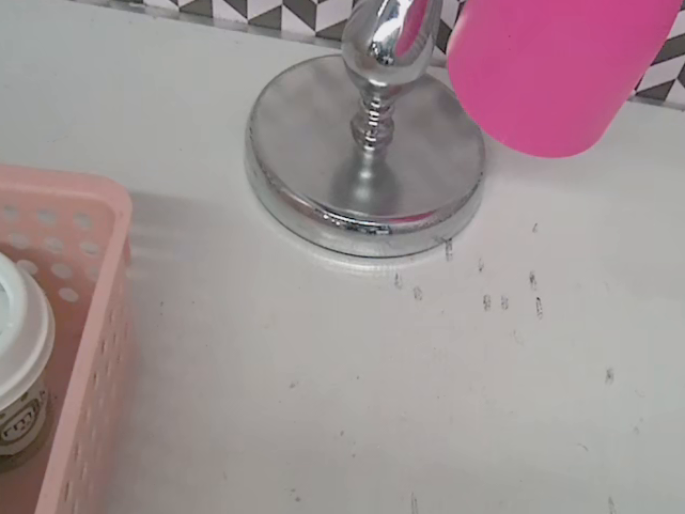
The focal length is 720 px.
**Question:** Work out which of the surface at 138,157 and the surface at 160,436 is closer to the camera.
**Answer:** The surface at 160,436.

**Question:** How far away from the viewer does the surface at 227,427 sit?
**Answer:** 336 mm.

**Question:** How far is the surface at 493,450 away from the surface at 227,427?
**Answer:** 132 mm.

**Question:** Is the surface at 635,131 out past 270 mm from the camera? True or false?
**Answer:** True.

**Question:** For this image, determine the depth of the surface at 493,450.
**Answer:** 351 mm.

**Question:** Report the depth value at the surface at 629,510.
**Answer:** 342 mm.

